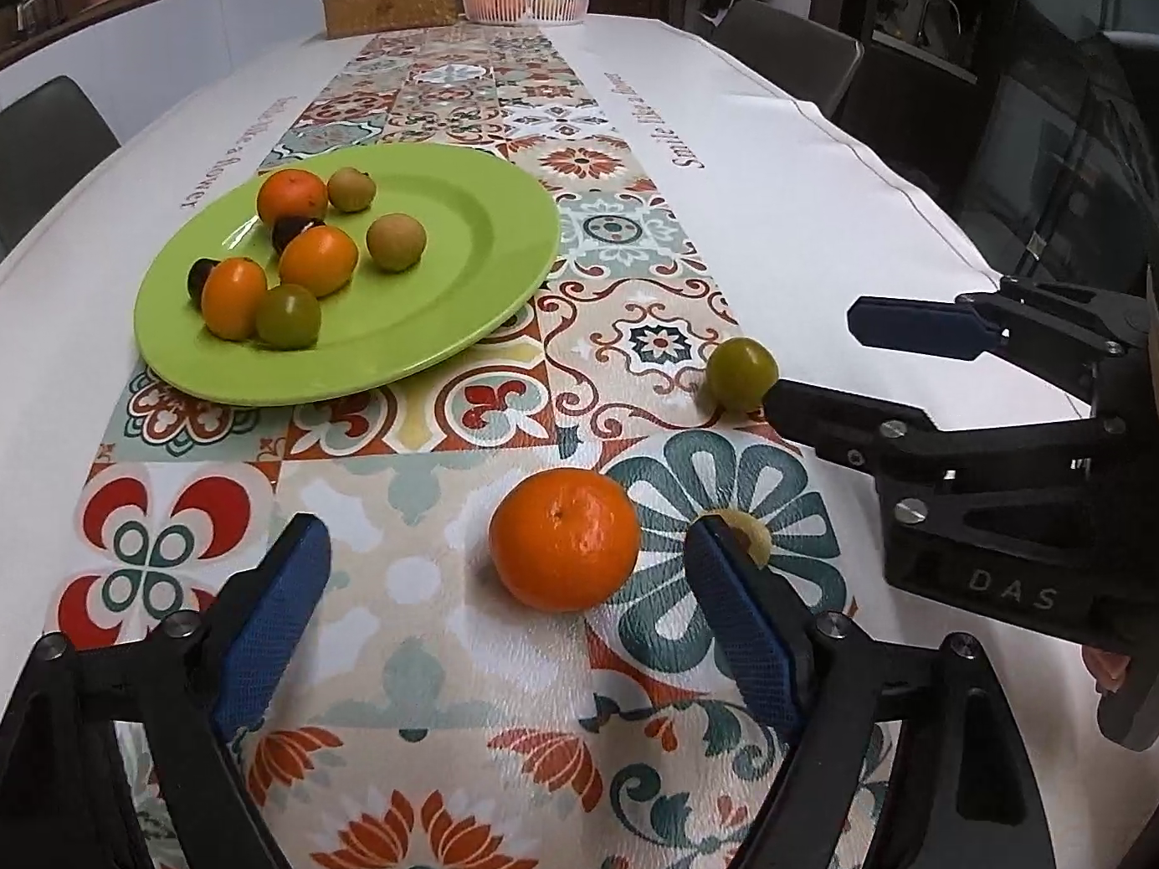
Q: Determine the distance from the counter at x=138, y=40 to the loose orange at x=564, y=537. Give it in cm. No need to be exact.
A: I'd say 165 centimetres.
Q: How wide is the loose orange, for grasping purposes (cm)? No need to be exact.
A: About 4 centimetres across.
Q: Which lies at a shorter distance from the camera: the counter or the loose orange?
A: The nearer one is the loose orange.
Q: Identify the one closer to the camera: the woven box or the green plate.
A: The green plate, I think.
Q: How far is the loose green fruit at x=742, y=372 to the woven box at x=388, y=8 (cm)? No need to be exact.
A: approx 95 centimetres
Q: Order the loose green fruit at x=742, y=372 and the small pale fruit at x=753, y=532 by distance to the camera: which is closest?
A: Pretty sure it's the small pale fruit.
